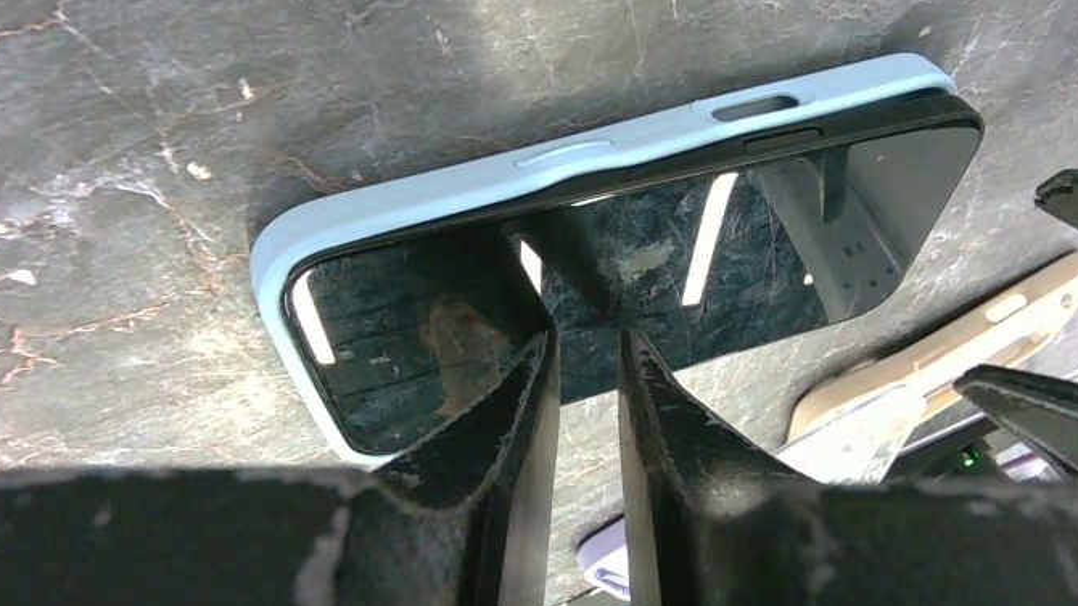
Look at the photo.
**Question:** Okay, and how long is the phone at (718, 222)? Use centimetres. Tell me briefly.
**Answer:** About 14.2 cm.

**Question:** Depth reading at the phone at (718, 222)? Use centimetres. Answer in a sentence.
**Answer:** The phone at (718, 222) sits about 13.9 cm away.

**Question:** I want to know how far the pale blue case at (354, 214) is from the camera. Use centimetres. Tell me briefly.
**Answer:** About 11.4 cm.

